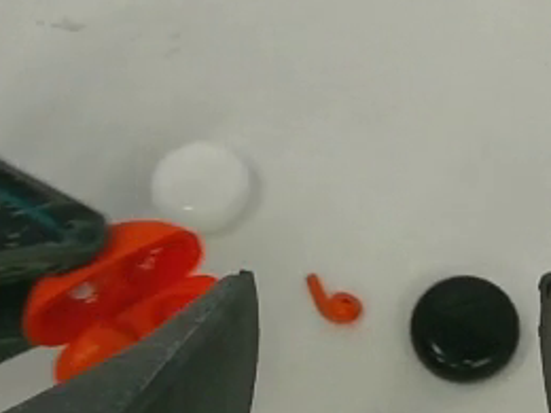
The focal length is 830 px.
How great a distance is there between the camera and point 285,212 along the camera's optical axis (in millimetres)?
415

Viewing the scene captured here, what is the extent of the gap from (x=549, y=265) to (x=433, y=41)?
0.510 ft

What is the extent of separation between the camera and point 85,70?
19.09 inches

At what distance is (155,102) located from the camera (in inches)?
18.34

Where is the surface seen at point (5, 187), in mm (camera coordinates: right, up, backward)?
(-68, 5, -225)

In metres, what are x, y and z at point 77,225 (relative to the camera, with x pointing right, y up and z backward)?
(-0.048, -0.005, -0.214)

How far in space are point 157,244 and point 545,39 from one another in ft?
1.051

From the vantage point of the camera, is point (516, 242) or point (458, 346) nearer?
point (458, 346)

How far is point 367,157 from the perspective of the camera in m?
0.427

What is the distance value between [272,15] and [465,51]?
11.6cm

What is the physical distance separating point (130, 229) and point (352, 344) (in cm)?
18.1

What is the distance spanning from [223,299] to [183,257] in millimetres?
94

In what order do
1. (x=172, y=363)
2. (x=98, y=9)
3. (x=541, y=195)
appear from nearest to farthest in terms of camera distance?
(x=172, y=363) < (x=541, y=195) < (x=98, y=9)

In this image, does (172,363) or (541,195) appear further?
(541,195)

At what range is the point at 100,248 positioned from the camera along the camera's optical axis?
21.0cm

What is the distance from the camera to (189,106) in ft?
1.512

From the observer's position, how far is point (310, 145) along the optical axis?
0.436 metres

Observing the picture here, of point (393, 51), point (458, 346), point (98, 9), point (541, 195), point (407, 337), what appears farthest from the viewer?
point (98, 9)

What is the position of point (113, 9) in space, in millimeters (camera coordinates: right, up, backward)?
(-94, 117, -509)

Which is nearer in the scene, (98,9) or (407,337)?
(407,337)

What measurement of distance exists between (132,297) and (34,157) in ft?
0.836

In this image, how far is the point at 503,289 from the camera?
0.377 m

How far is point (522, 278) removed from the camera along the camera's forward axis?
0.379 m
